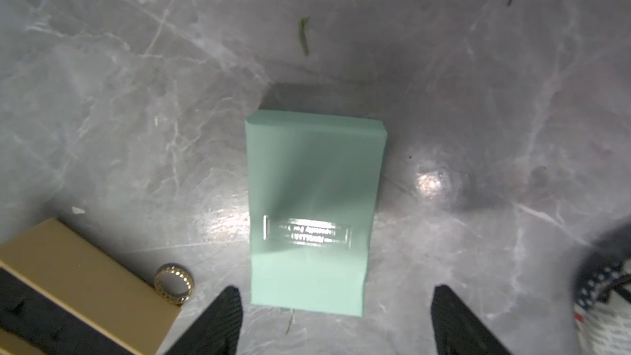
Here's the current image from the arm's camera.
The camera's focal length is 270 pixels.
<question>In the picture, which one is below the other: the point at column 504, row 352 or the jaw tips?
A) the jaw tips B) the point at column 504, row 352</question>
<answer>B</answer>
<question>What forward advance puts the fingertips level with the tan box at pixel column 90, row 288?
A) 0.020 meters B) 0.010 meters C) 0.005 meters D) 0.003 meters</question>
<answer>A</answer>
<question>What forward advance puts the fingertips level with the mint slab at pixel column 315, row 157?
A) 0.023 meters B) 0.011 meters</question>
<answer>A</answer>
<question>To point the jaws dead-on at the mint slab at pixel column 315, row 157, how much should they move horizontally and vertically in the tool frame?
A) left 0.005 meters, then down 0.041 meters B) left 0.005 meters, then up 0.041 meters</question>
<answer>B</answer>
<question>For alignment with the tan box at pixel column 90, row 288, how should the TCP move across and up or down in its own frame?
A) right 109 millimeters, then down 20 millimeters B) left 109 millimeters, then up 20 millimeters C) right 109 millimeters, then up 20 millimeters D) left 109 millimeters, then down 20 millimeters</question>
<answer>D</answer>
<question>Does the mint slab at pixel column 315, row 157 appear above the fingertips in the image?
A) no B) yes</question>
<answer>B</answer>
